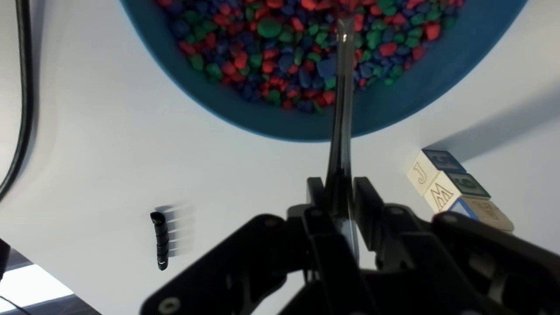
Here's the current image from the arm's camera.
Operator: Could you estimate how far the blue bowl at x=262, y=120 is from the camera (meters)?
Robot: 0.175
Operator: What is the distance between the coloured pebbles at x=267, y=61 and the blue bowl at x=262, y=120, measured point to point (meters)?
Robot: 0.031
Operator: Please tell me the depth of point x=533, y=102 as seen from the camera. Give it in meters.
Robot: 0.275
Operator: What's the straight distance from point x=133, y=255 over to point x=306, y=75 (meters)?
Robot: 0.259
Operator: Which is at a greater distance from the camera, point x=299, y=71 or point x=133, y=255?
Robot: point x=133, y=255
